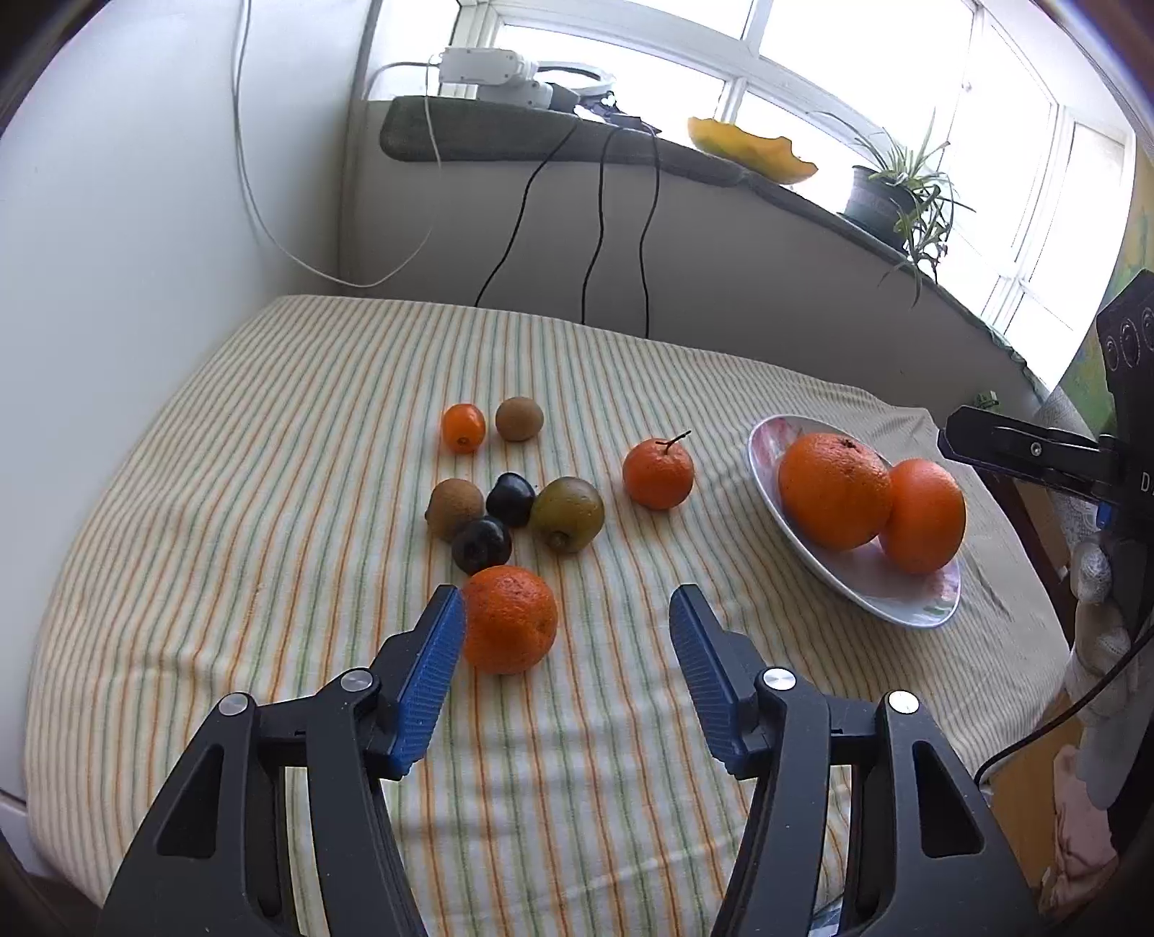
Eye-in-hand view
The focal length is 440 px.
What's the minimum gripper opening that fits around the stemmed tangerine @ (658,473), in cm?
It's about 3.8 centimeters across.

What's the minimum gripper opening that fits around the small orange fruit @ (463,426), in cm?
It's about 2.4 centimeters across.

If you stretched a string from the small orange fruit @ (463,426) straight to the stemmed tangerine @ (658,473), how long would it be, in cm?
That's roughly 10.2 centimeters.

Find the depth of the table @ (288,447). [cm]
I'd estimate 20.4 centimeters.

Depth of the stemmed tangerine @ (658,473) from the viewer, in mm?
The stemmed tangerine @ (658,473) sits about 216 millimeters away.

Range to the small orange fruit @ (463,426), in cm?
22.5 centimeters, roughly.

